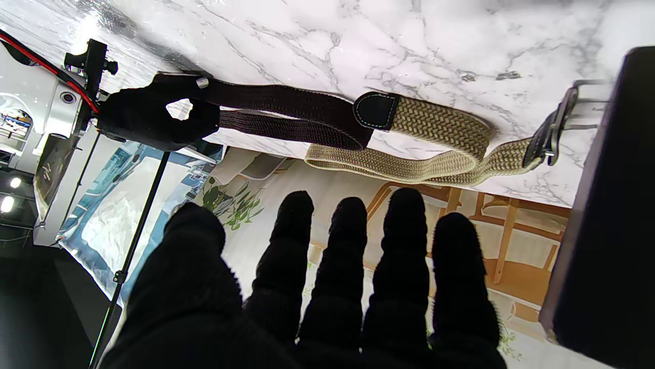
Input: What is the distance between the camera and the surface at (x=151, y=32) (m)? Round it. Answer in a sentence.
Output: That's 0.3 m.
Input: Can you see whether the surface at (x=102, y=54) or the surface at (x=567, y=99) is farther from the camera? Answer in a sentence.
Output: The surface at (x=102, y=54) lies farther out.
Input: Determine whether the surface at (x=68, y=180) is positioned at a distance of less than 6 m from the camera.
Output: Yes
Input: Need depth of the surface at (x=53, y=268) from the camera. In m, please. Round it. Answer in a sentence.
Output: It's roughly 4.3 m from the lens.
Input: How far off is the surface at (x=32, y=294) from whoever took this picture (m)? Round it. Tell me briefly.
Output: Maybe 4.1 m.
